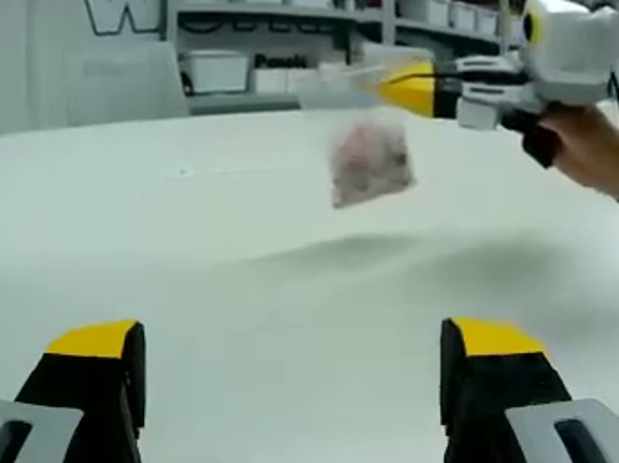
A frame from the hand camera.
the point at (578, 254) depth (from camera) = 34 cm
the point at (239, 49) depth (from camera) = 253 cm
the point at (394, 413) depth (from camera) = 19 cm
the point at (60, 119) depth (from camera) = 234 cm
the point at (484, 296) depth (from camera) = 29 cm
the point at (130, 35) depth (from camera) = 229 cm
